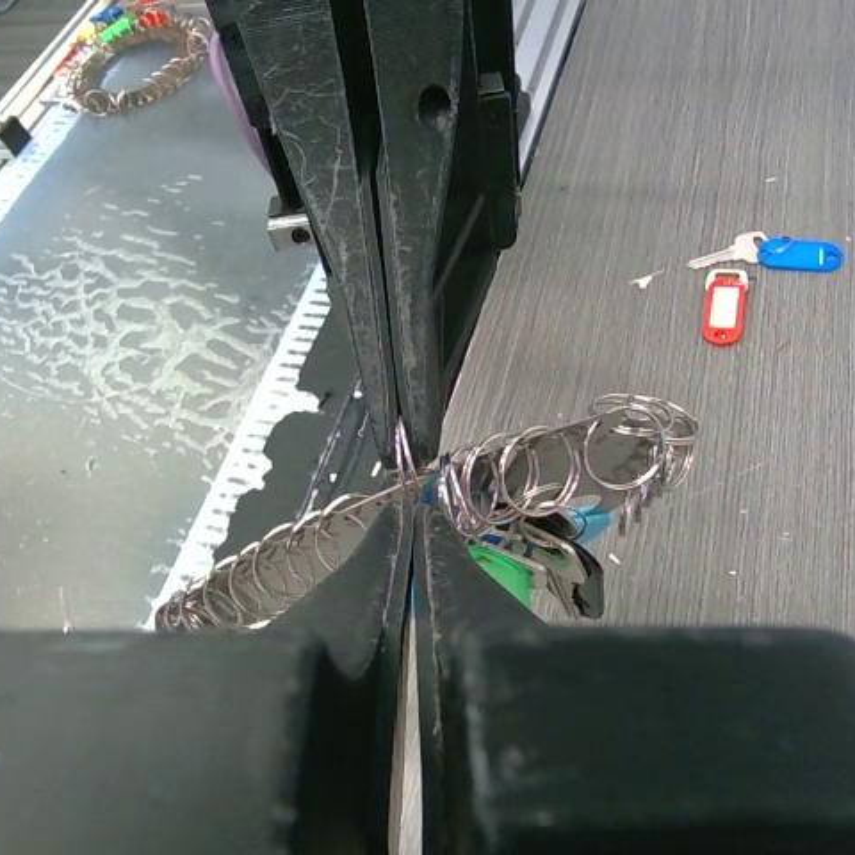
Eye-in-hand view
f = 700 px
In terms of horizontal position, does the gripper sit left of the blue tag at (779, 253)? Write 1 for yes and 0 for no. Answer: 1
With the red tag at (727, 285) held fixed, is a leftward move what the gripper needs to line up with it? Write 1 for yes and 0 for no. Answer: 0
Is advancing the gripper 20 cm too little to take its fingertips up to the blue tag at (779, 253)? Write 1 for yes and 0 for no. Answer: 1
